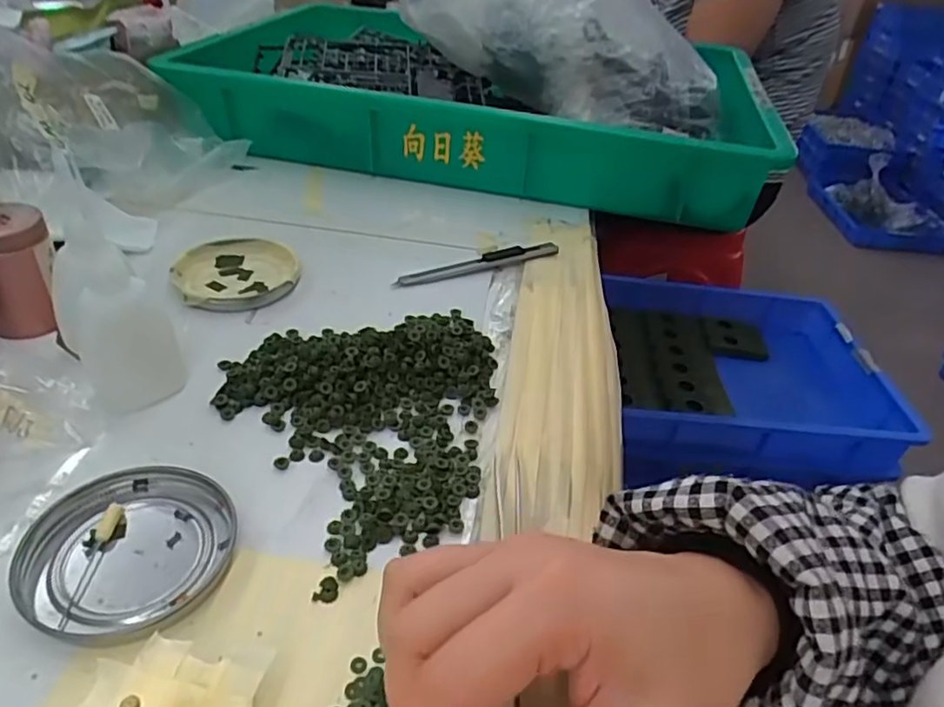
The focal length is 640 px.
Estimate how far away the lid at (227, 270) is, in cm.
43.4
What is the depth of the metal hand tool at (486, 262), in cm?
47.1
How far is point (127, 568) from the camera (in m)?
0.256
